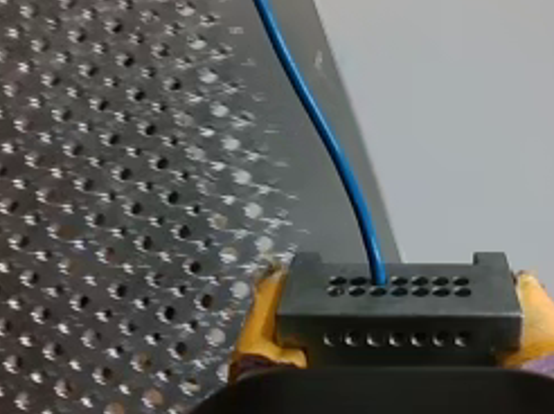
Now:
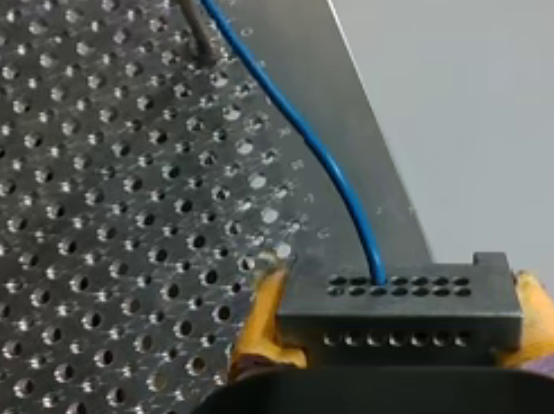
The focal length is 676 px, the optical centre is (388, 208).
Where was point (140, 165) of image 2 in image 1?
[87, 19]
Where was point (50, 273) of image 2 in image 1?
out of view
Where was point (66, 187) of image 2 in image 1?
[15, 34]
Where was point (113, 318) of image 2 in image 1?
[57, 159]
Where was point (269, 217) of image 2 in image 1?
[209, 78]
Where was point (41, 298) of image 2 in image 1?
out of view
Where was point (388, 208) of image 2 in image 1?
[321, 79]
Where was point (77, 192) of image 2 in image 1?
[25, 39]
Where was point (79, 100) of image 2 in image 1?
out of view
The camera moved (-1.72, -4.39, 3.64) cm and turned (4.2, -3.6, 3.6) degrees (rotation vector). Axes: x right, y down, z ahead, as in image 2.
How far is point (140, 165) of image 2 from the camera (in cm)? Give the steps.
Same point in image 1: (87, 19)
Lens distortion: small
Corrected for the turn = (87, 19) rotated by (-4.2, 3.6, -3.6) degrees = (132, 93)
Parallax in y = 93 − 165 = -72 px
Pixels from centre = 93 − 208 = -115 px
Depth = (focal length × move down − pixels from centre × move ahead) / parallax = (676 × (-4.39) − (-115) × 3.64) / (-72) = (-2967.64 − (-418.6)) / (-72) = -2549.04 / (-72) = 35.4 cm
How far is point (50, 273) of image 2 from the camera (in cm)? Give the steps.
Same point in image 1: out of view, so can't triangulate
Depth by eye ≈ 34.4 cm
